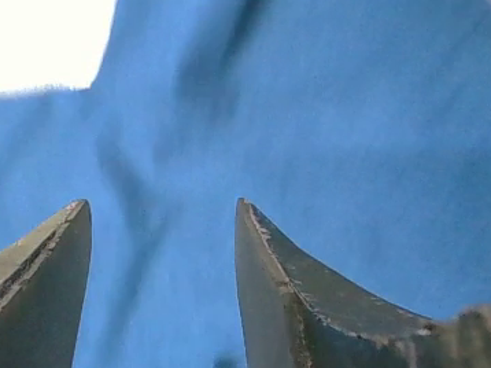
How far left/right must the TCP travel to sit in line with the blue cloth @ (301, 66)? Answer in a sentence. The side offset from the fingertips to the blue cloth works out to 0.063 m to the right.
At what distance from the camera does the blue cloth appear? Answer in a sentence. The estimated depth of the blue cloth from the camera is 0.263 m.
